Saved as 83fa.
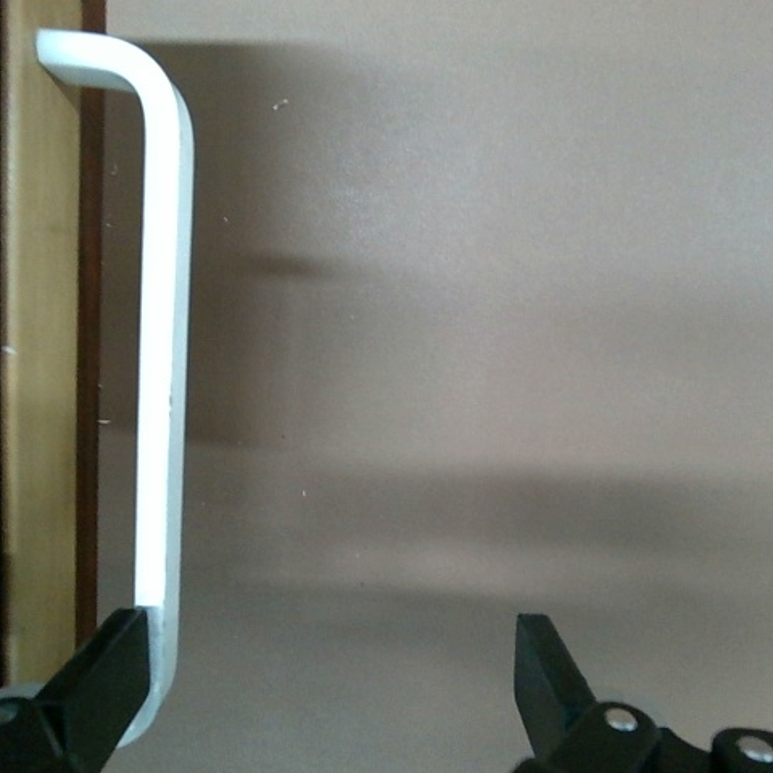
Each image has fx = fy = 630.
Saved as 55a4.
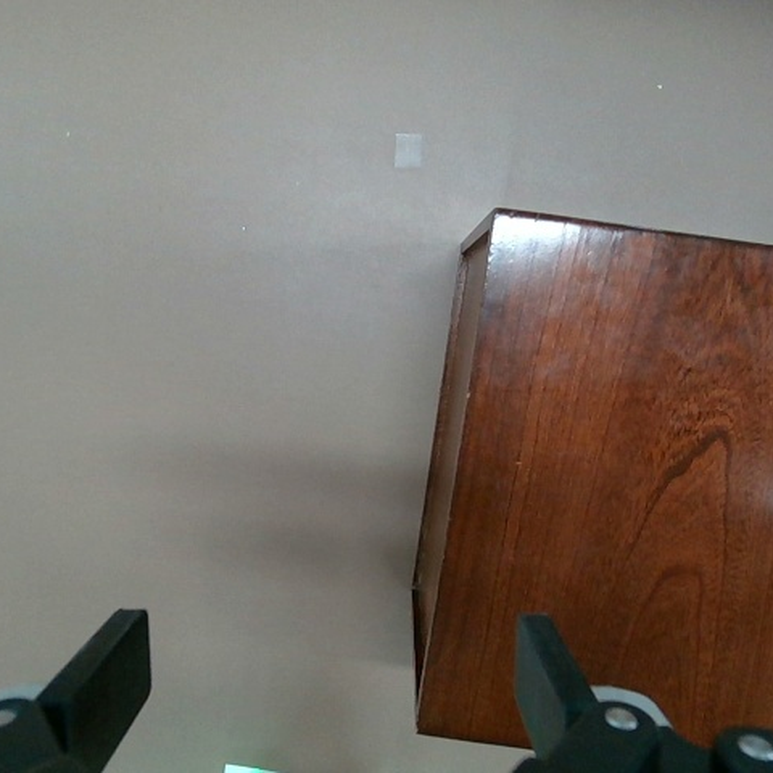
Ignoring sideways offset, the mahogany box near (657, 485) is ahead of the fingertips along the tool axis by 0.22 metres.
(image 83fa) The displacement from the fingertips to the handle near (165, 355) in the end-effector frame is 0.04 metres to the left, 0.07 metres up and 0.01 metres back.
